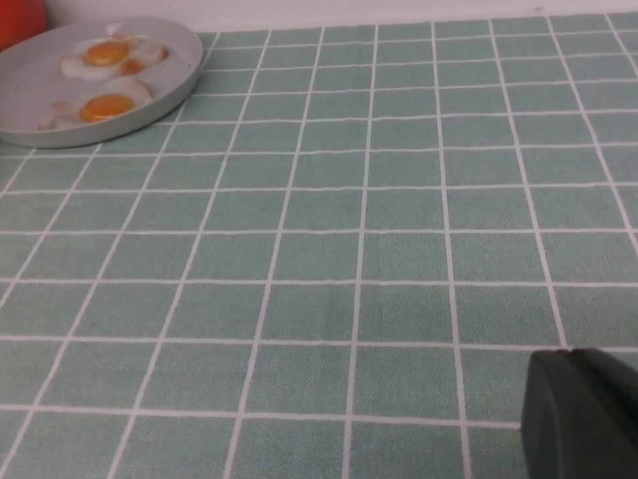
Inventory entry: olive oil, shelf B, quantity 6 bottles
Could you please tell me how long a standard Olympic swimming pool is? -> 50 metres
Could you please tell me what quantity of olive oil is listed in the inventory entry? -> The listed quantity of olive oil is 6 bottles.
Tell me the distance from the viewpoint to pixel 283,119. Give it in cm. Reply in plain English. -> About 45 centimetres from the camera.
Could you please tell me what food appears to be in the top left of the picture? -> Fried eggs
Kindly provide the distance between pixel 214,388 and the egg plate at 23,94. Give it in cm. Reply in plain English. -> That's roughly 35 centimetres.
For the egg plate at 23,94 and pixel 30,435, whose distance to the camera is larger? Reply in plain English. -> The egg plate at 23,94, by depth.
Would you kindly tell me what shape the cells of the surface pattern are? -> Square or rectangular
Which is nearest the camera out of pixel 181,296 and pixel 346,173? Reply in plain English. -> Pixel 181,296, I think.
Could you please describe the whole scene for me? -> A green surface marked with a grid of pale lines fills most of the view. A round grey plate or pan holding what look like fried eggs sits at the top left, with part of a red object behind it. A dark shape, possibly part of the gripper, enters at the bottom right.
